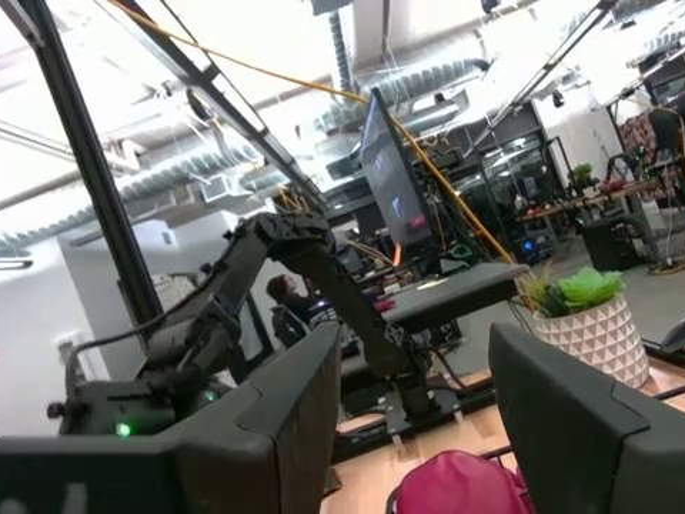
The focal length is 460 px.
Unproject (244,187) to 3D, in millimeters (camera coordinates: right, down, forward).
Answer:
(-1103, -792, 5404)

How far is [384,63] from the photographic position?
4.499 meters

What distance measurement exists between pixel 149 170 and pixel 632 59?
17.431 feet

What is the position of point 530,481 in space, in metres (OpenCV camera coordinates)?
(0.035, 0.042, 0.083)

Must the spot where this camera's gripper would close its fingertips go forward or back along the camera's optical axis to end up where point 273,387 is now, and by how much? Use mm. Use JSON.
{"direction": "back", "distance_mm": 34}

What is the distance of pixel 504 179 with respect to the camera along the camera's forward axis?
544.4 centimetres

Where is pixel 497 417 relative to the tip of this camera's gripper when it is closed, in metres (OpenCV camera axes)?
(0.217, 0.225, 0.575)

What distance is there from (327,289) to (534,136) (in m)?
5.411

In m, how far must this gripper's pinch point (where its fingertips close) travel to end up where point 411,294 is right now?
1.224

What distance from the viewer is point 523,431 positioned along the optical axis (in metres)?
0.085

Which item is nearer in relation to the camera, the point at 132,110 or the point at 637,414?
the point at 637,414

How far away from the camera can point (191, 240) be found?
5684mm

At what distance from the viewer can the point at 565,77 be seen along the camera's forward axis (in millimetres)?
5176

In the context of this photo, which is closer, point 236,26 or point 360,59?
point 236,26

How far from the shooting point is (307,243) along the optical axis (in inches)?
24.66

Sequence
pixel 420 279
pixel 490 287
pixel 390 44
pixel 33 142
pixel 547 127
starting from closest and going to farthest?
pixel 490 287, pixel 420 279, pixel 33 142, pixel 390 44, pixel 547 127

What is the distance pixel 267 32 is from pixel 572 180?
365.6 centimetres

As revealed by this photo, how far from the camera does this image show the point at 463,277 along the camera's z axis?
1.296 meters

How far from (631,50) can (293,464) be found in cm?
632.4

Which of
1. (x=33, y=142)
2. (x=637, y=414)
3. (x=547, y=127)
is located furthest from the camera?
(x=547, y=127)

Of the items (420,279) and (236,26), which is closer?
(420,279)

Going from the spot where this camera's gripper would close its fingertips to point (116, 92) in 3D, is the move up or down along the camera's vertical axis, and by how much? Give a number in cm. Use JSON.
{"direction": "up", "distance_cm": 128.0}

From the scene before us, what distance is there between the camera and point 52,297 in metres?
5.039

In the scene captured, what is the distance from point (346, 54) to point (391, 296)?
2.986 metres

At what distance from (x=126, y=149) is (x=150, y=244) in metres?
1.449

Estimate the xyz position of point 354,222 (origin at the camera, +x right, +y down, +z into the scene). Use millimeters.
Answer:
(163, -425, 5651)

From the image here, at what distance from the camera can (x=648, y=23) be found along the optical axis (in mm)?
4890
